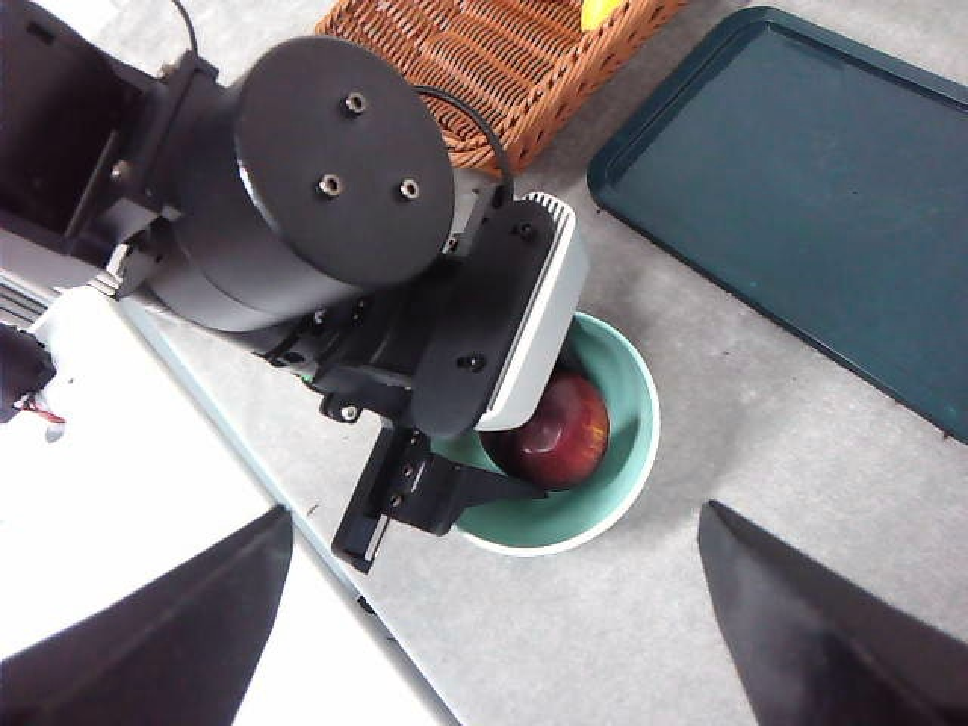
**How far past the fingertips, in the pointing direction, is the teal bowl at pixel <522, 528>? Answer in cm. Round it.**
About 15 cm.

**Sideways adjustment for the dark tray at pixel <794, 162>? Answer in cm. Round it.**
It comes to 17 cm to the right.

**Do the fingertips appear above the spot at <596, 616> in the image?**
Yes.

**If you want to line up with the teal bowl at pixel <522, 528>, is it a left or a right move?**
Right.

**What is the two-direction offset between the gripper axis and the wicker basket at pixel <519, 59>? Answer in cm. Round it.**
Go 2 cm to the right and 9 cm up.

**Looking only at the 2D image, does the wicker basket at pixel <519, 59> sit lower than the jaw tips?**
No.

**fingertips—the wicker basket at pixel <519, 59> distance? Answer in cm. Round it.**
Distance is 42 cm.

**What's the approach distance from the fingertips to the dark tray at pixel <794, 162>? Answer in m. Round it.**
Roughly 0.29 m.

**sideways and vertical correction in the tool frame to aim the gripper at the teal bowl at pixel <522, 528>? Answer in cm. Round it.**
The in-plane displacement from the gripper axis to the teal bowl at pixel <522, 528> amounts to 1 cm to the right and 11 cm down.

